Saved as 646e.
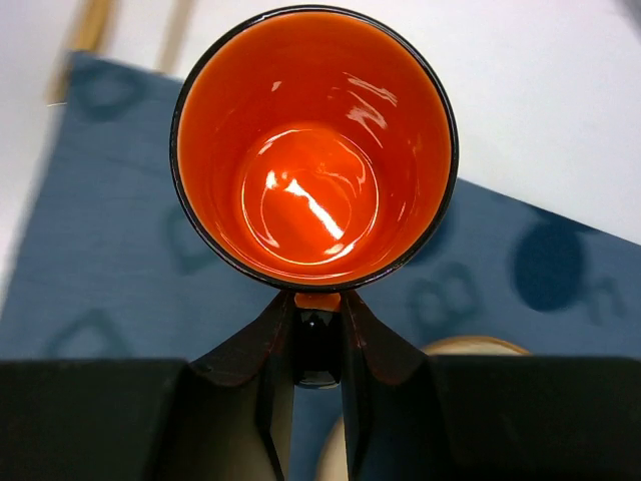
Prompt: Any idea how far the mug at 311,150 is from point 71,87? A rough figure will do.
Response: I get 18 cm.

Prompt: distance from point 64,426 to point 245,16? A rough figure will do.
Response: Somewhere around 29 cm.

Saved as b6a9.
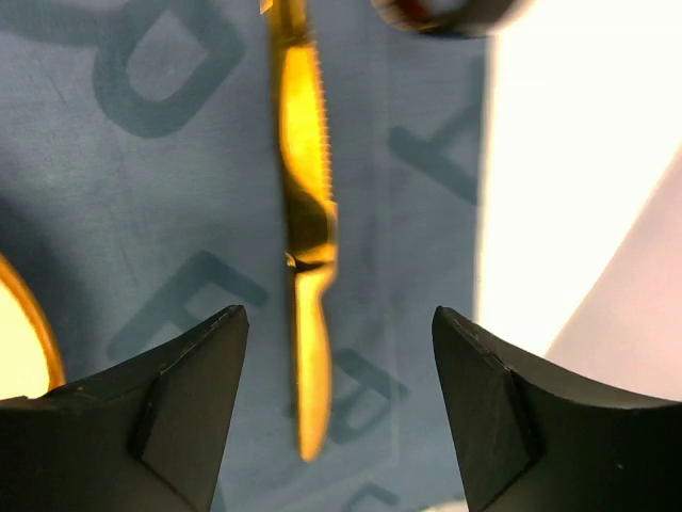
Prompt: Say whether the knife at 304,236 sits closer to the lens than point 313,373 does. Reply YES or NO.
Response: YES

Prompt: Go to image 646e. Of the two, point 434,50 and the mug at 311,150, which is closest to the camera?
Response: Closer: the mug at 311,150

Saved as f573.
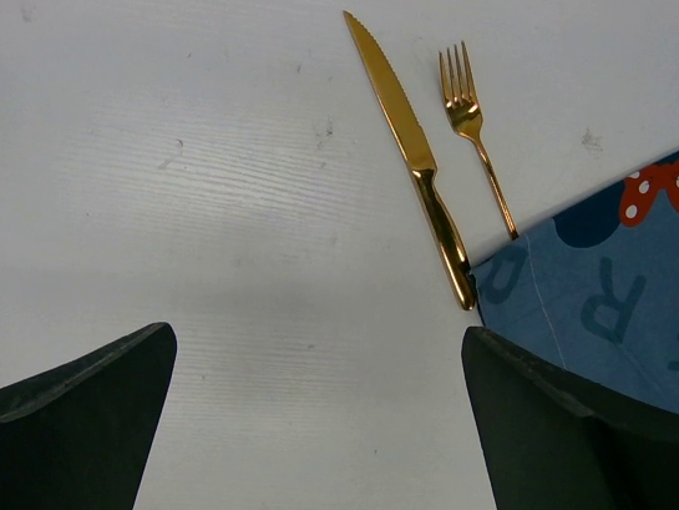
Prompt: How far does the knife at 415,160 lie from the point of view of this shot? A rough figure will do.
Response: The camera is 33 cm from the knife at 415,160.

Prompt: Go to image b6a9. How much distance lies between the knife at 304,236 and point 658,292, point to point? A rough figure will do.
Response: Estimated: 24 cm.

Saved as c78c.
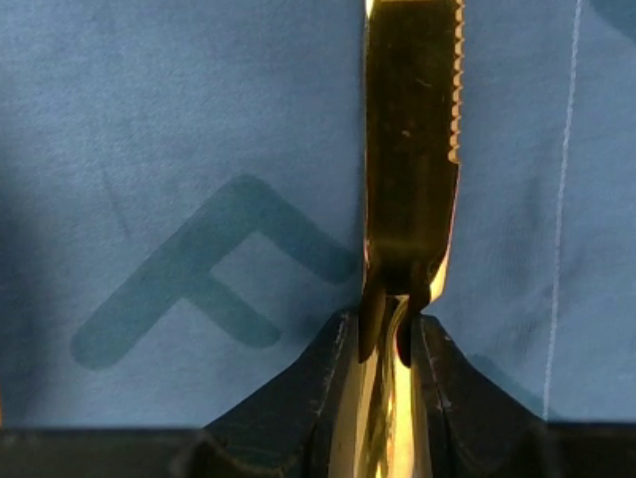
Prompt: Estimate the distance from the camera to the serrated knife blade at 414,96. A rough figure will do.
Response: 12 cm.

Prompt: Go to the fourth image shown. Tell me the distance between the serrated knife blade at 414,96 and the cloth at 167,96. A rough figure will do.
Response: I'd say 4 cm.

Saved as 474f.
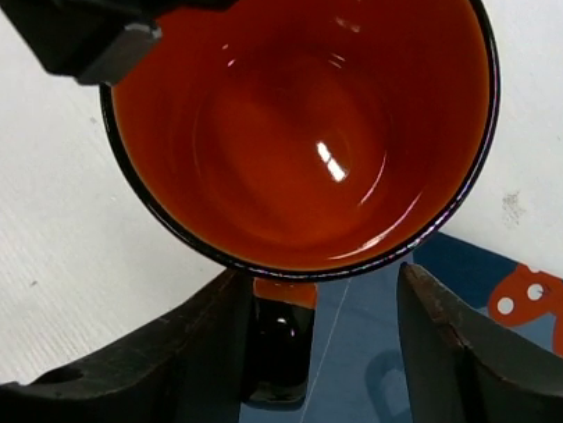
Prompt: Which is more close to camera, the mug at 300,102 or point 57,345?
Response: The mug at 300,102 is the nearer one.

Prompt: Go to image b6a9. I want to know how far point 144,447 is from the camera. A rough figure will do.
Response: The depth is 7 cm.

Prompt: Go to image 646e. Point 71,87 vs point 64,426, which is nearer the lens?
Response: Looks like point 64,426.

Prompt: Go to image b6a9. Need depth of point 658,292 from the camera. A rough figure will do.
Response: Its depth is about 26 cm.

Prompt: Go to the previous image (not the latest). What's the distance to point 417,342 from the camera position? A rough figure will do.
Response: The camera is 12 cm from point 417,342.

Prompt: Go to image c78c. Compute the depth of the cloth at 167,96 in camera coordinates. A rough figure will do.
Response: Depth: 11 cm.

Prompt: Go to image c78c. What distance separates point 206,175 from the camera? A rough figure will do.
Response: Close to 12 cm.

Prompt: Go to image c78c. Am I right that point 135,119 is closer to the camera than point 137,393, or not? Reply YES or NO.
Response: YES

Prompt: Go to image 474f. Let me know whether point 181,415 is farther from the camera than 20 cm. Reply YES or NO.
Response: NO

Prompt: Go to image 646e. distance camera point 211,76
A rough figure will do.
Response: Its depth is about 12 cm.

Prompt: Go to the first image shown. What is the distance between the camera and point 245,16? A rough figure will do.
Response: It's 26 cm away.

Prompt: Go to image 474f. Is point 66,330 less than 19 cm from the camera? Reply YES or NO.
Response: NO

